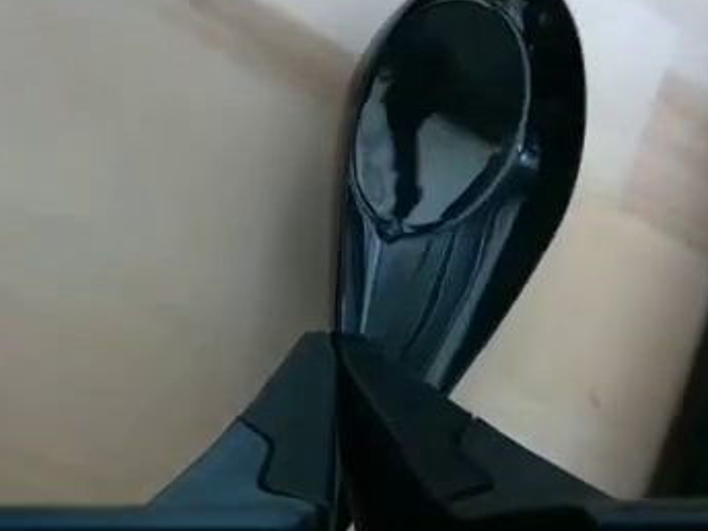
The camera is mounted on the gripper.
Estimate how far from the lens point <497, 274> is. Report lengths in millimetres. 124 millimetres
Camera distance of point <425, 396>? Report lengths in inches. 3.3 inches
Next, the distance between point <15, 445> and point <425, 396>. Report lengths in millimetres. 68 millimetres
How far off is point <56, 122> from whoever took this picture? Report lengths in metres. 0.107 metres
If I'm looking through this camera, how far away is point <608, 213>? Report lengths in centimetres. 14.5 centimetres
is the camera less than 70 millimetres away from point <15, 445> no
